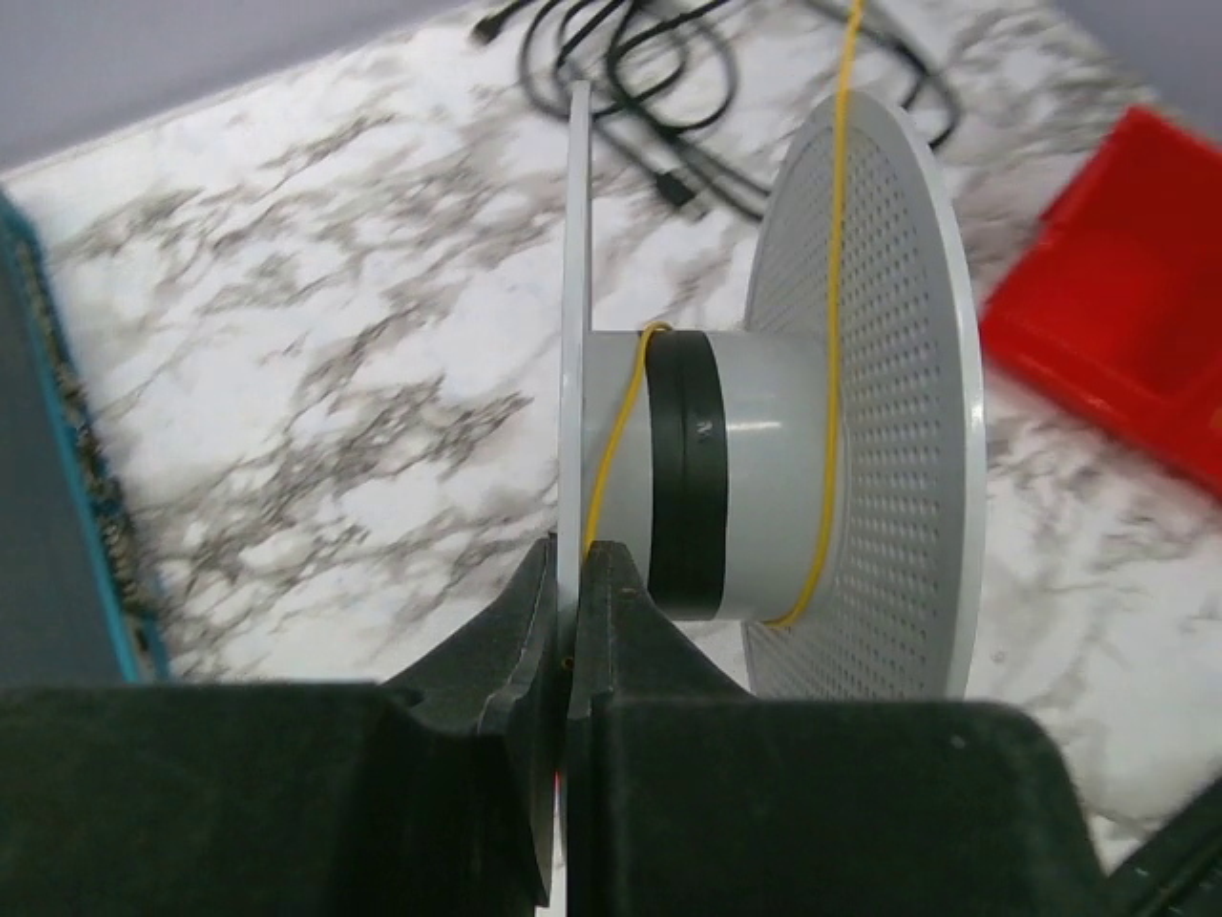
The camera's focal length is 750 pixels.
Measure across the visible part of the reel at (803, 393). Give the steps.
Actual span ≈ 6.9 cm
Edge pixels: (562, 388), (982, 397)
Span in pixels = √((982 − 562)² + (397 − 388)²) = 420 px
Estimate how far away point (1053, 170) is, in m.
0.548
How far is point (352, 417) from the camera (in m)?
0.446
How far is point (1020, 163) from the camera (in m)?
0.549
